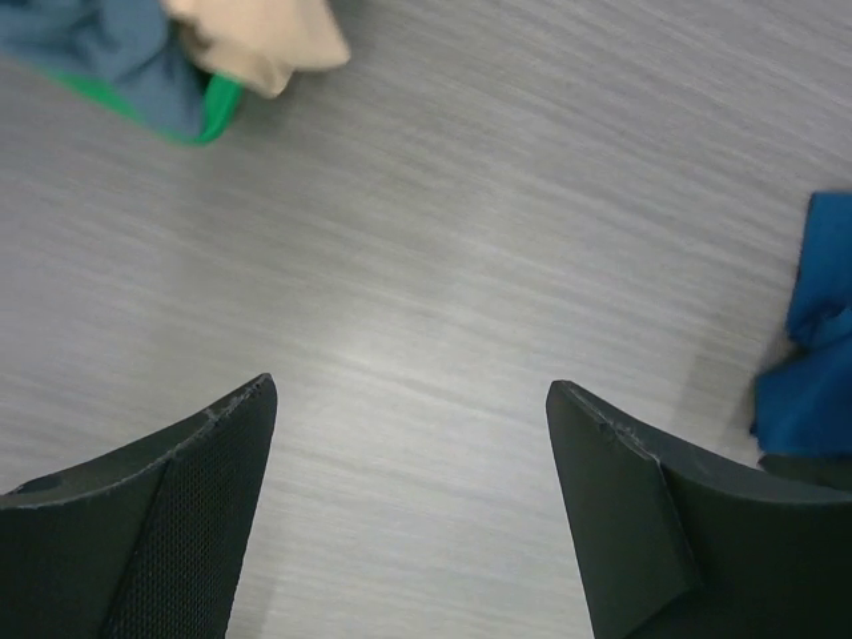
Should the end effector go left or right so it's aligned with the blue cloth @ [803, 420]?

right

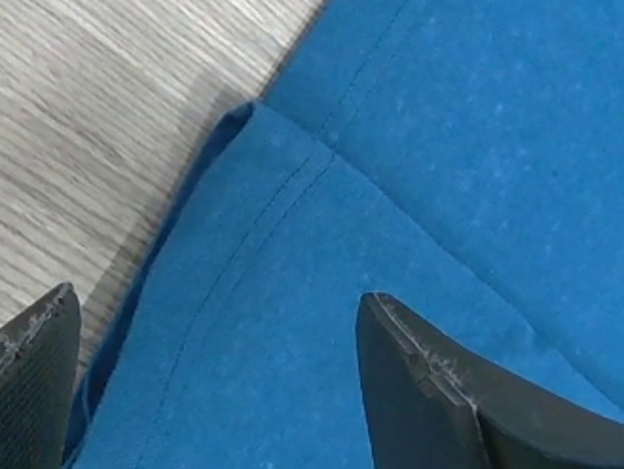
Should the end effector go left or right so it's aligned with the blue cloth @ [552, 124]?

right

